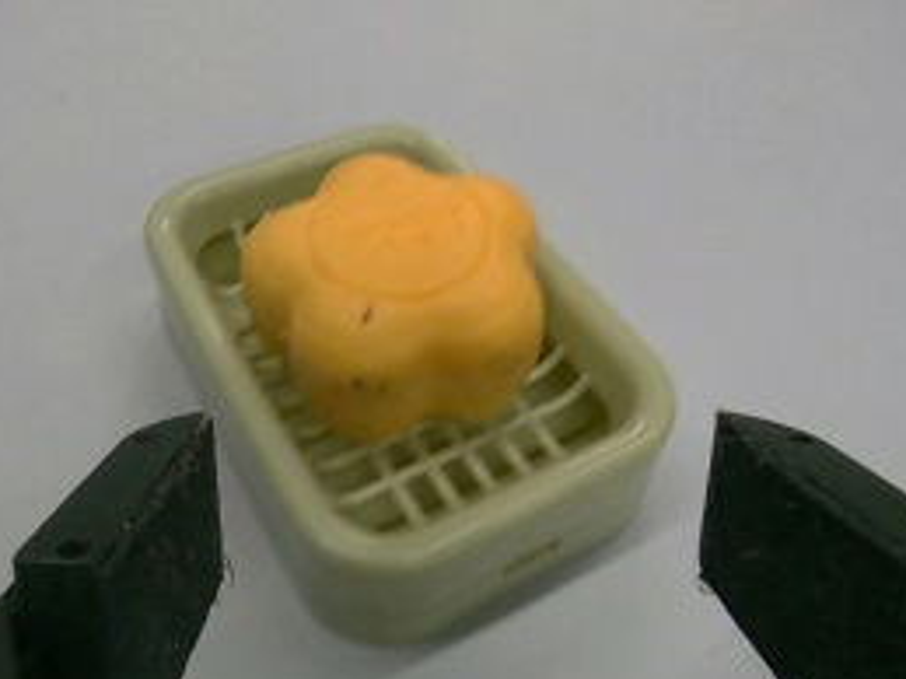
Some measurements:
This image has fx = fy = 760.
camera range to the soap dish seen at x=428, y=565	13 centimetres
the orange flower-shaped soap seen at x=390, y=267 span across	6 centimetres
